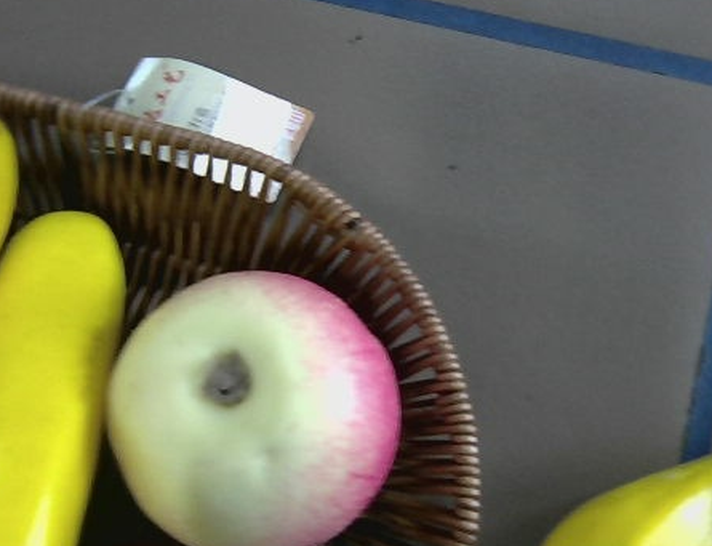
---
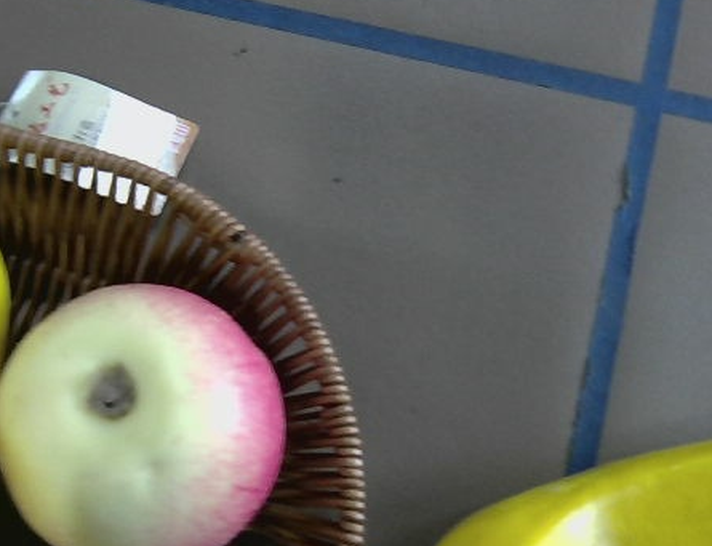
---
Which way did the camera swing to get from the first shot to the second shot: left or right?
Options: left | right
right
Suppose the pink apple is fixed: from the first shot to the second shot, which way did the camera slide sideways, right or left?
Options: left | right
right
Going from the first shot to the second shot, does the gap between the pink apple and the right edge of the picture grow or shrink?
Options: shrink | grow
grow
